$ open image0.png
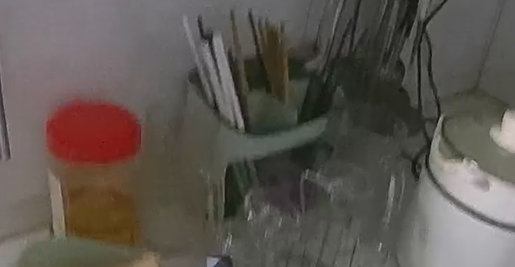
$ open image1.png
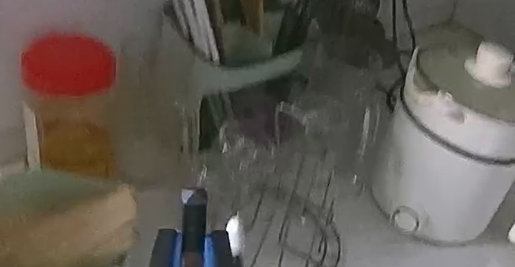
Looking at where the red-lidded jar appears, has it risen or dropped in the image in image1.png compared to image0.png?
risen

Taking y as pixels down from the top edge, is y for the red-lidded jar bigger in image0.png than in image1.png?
yes

